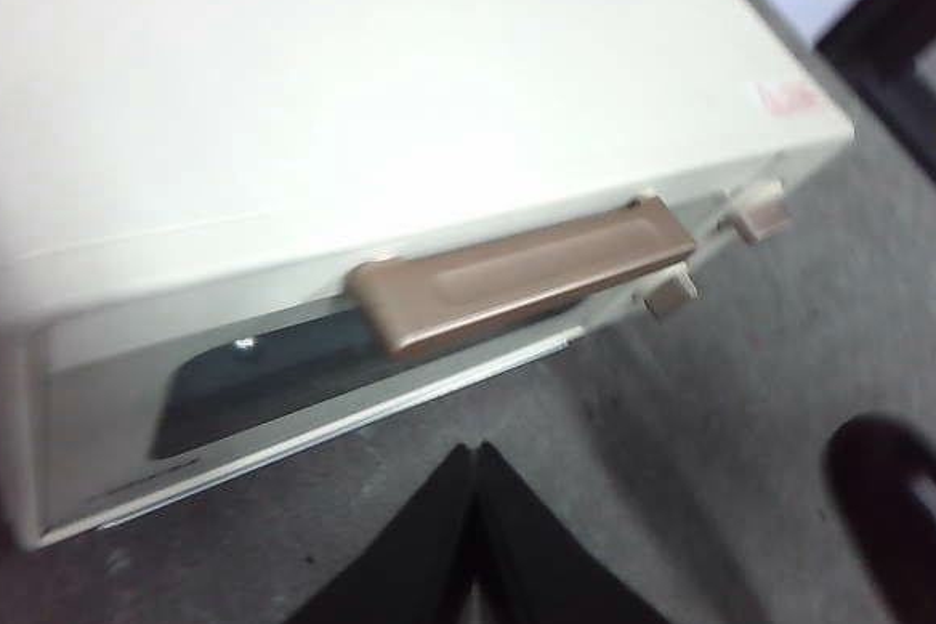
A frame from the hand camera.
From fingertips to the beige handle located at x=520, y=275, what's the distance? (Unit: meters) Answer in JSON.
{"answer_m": 0.108}

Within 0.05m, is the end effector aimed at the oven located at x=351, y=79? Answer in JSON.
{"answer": false}

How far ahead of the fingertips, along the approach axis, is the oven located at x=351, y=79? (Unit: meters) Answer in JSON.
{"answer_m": 0.124}

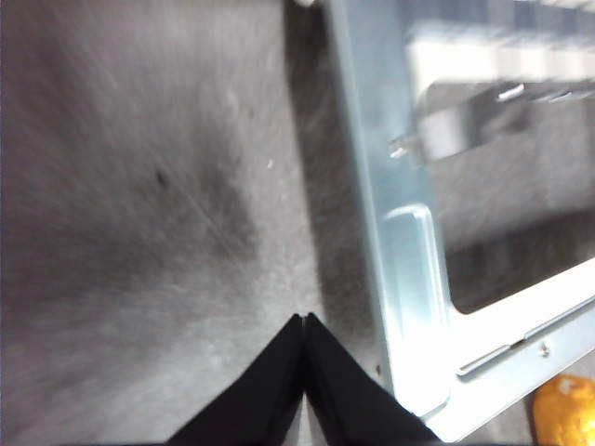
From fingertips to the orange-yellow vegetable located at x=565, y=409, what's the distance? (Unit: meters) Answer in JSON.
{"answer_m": 0.191}

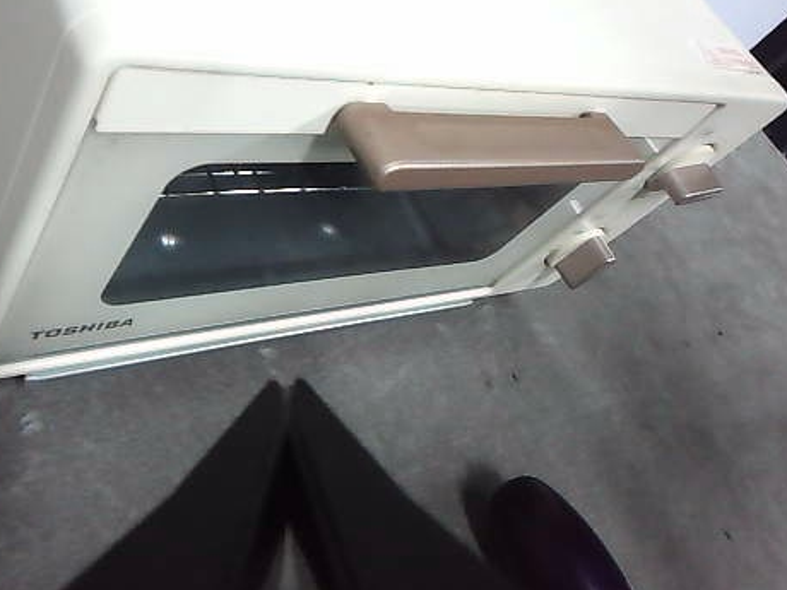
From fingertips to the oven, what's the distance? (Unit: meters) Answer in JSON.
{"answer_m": 0.114}

